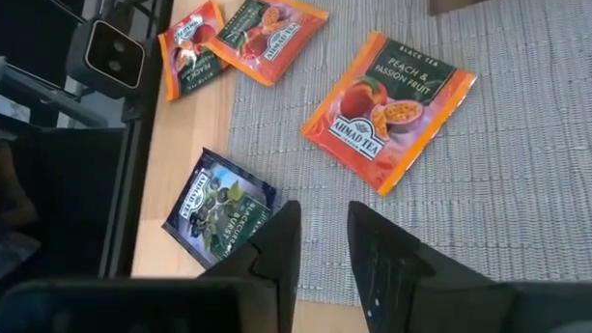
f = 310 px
[INFO] which nearer pixel (x=407, y=19) vs pixel (x=284, y=304): pixel (x=284, y=304)
[INFO] which nearer pixel (x=105, y=56) vs pixel (x=43, y=71): pixel (x=105, y=56)
[INFO] which nearer pixel (x=481, y=135) vs pixel (x=561, y=220): pixel (x=561, y=220)
[INFO] spatial distance pixel (x=481, y=135) to pixel (x=407, y=19): 0.083 m
[INFO] pixel (x=551, y=167) distance from viewpoint: 0.136 m
[INFO] pixel (x=551, y=167) ↔ pixel (x=105, y=56) distance: 0.290 m
